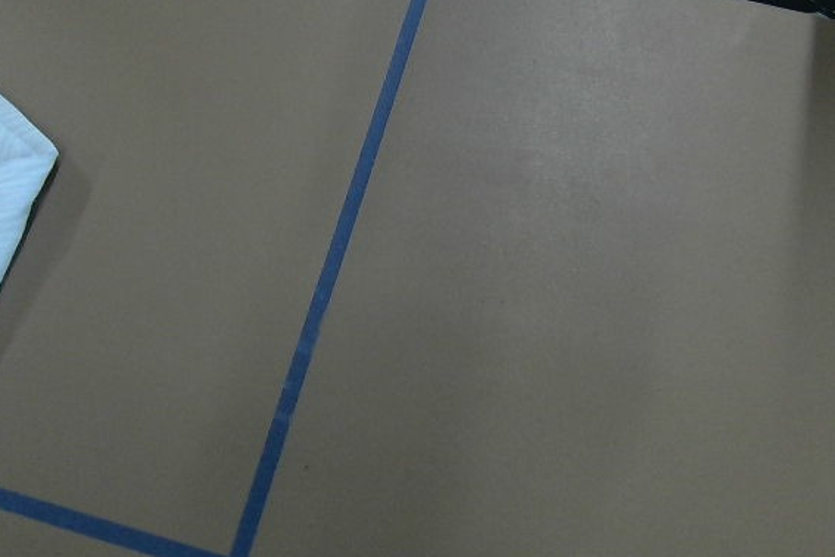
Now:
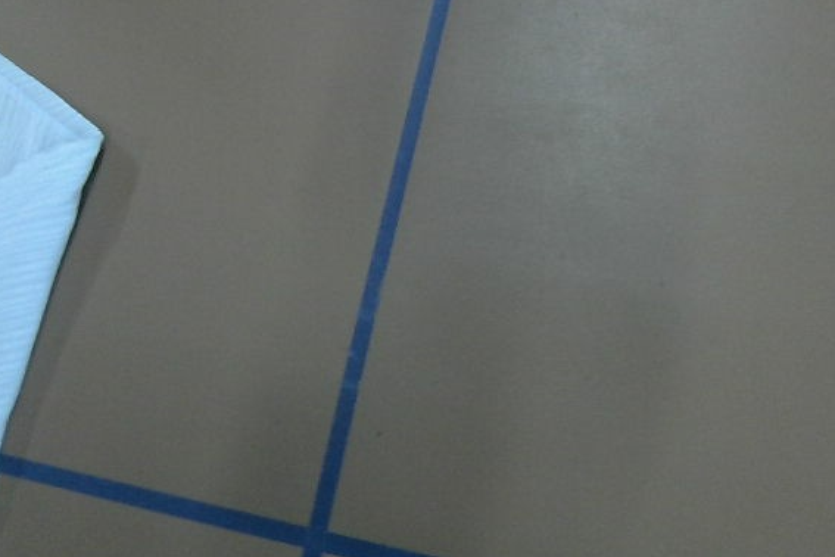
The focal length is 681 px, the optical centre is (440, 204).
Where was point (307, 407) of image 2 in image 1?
[238, 437]
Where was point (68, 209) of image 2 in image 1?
[16, 225]
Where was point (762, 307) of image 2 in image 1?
[693, 363]
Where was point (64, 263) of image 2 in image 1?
[8, 276]
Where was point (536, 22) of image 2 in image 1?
[495, 67]
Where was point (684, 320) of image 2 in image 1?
[616, 372]
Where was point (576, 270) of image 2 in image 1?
[515, 315]
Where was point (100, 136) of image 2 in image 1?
[55, 152]
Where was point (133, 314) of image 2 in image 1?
[73, 333]
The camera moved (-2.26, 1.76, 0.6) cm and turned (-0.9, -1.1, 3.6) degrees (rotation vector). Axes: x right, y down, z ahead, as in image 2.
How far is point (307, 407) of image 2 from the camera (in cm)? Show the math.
Match in image 1: (238, 437)
Lens distortion: small
Without the rotation = (238, 437) rotated by (0.9, 1.1, -3.6) degrees = (268, 436)
Shift in x = 268 − 307 = -39 px
Pixels from centre = 268 − 440 = -172 px
Depth = (focal length × move right − pixels from centre × move ahead) ÷ shift = (681 × (-2.26) − (-172) × 0.6) ÷ (-39) = (-1539.06 − (-103.2)) ÷ (-39) = -1435.86 ÷ (-39) = 36.8 cm
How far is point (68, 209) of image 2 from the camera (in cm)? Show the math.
Match in image 1: (16, 225)
Lens distortion: small
Without the rotation = (16, 225) rotated by (0.9, 1.1, -3.6) degrees = (36, 240)
Shift in x = 36 − 68 = -32 px
Pixels from centre = 36 − 440 = -404 px
Depth = (focal length × move right − pixels from centre × move ahead) ÷ shift = (681 × (-2.26) − (-404) × 0.6) ÷ (-32) = (-1539.06 − (-242.4)) ÷ (-32) = -1296.66 ÷ (-32) = 40.5 cm
